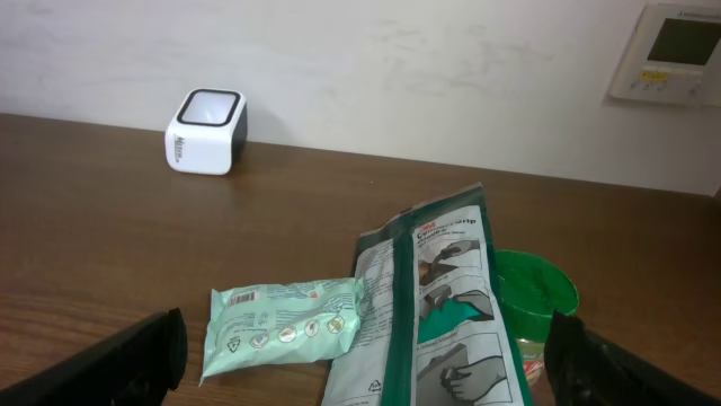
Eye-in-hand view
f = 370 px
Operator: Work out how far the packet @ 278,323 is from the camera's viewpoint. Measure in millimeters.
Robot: 266mm
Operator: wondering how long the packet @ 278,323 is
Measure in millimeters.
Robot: 114mm
